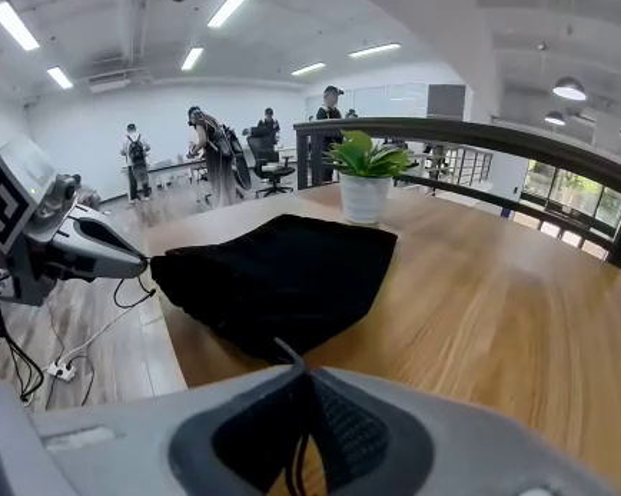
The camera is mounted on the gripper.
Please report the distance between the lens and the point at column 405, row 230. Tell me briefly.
Close to 41 cm.
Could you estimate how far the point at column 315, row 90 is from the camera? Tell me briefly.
That's 530 cm.
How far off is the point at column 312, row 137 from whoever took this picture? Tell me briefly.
119 cm or so.
